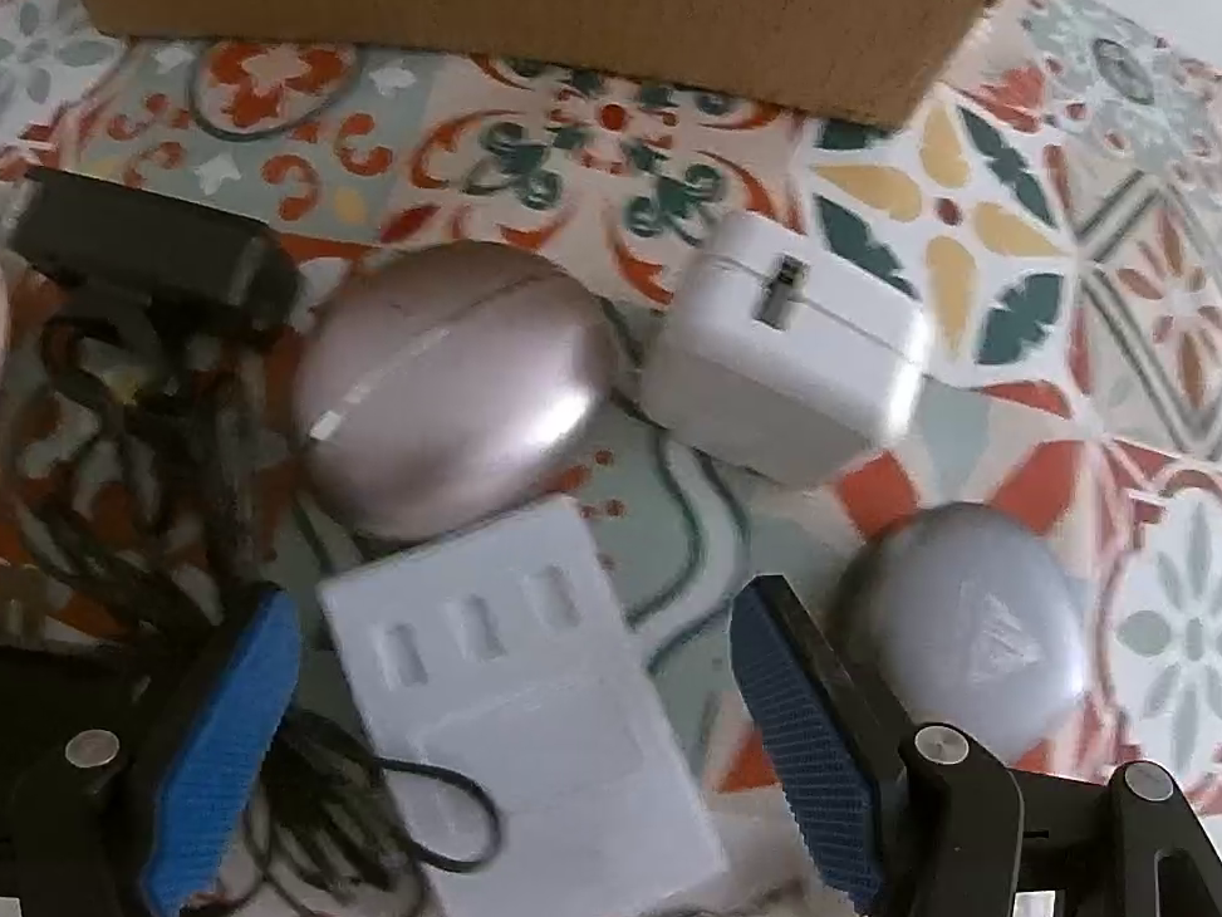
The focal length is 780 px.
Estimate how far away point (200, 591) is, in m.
0.14
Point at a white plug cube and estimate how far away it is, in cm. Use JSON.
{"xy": [791, 356], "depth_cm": 11.4}
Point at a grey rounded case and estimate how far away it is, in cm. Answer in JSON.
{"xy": [967, 657], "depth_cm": 11.3}
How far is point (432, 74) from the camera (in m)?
0.19
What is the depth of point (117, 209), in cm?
14.4
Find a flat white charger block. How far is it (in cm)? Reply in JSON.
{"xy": [528, 707], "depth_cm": 12.2}
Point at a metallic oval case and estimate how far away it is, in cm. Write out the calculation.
Location: (452, 393)
Edge pixels: (293, 440), (613, 324)
Span in the image = sqrt((613 - 293)**2 + (440 - 324)**2) = 340 px
True span ~ 6.1 cm
Depth = focal length * true span / span in the image = 780 * 6.1 / 340 = 14.0 cm
